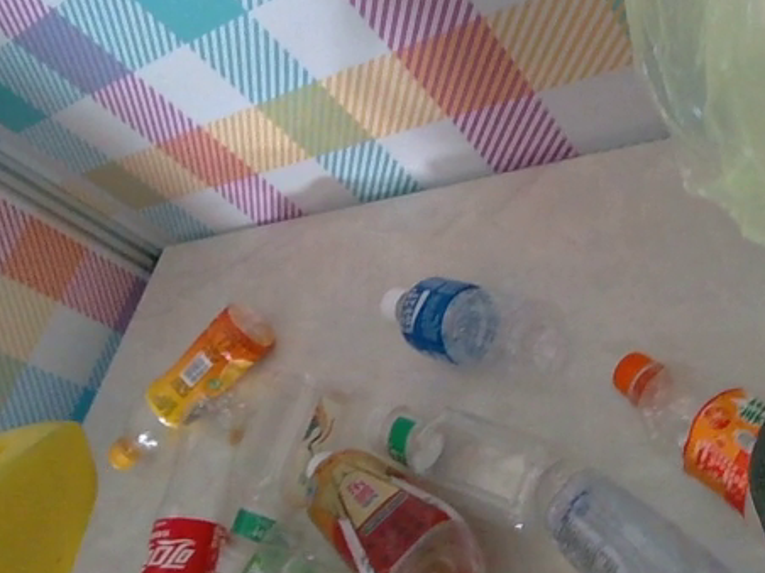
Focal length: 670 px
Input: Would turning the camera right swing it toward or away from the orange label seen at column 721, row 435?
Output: toward
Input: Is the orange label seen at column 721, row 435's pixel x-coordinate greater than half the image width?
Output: yes
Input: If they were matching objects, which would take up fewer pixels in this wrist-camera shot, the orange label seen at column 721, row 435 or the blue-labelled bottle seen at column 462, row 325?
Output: the blue-labelled bottle
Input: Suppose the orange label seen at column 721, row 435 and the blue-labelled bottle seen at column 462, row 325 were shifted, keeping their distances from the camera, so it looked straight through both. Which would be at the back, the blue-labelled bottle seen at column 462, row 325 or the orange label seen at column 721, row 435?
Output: the blue-labelled bottle
